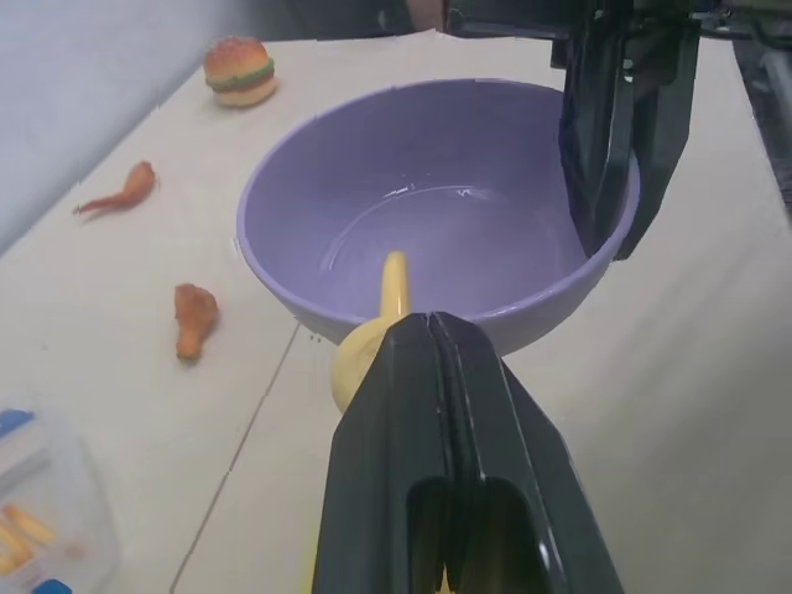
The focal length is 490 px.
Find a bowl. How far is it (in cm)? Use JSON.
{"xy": [441, 172], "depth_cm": 20.3}
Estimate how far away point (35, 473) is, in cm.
31.5
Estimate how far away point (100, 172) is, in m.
0.571
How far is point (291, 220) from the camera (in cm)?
19.1
